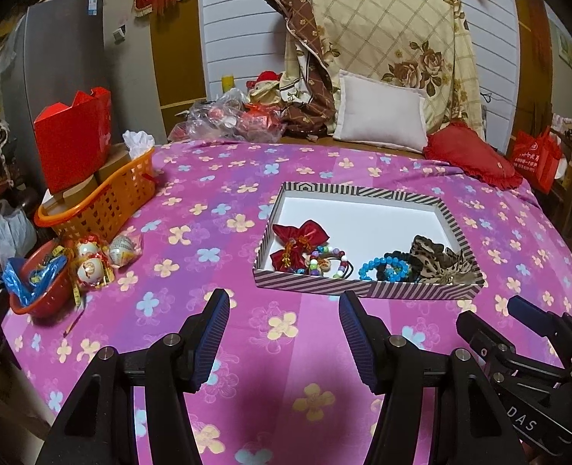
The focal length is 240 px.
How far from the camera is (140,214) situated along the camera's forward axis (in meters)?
0.462

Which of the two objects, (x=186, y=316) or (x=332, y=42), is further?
(x=332, y=42)

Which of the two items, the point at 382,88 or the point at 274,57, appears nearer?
the point at 382,88

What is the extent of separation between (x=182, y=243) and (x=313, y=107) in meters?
0.758

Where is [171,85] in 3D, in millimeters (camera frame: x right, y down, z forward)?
(-658, -863, 1055)

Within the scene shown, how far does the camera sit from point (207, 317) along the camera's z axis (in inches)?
3.59

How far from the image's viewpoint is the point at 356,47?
77.2 cm

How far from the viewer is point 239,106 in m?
0.901

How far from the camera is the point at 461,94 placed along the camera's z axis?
70.3 centimetres

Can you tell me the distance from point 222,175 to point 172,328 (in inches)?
16.44

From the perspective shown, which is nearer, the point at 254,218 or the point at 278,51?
the point at 254,218

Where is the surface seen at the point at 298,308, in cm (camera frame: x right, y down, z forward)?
(1.6, 9.3, 28.2)

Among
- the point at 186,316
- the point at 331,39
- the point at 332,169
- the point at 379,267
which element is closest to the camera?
the point at 186,316

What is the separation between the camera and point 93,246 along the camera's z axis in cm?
31.5

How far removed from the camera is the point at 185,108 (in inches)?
44.88

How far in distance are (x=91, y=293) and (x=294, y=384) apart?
0.354 m

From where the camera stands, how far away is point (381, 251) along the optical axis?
348 millimetres

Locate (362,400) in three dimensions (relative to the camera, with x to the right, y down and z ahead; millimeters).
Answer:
(79, 170, 186)

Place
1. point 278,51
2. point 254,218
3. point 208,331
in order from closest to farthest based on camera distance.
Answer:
point 208,331 < point 254,218 < point 278,51

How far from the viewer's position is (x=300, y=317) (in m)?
0.270

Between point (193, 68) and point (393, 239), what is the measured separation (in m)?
1.299

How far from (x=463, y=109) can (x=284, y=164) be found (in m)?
0.935

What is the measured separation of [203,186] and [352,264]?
39.3cm
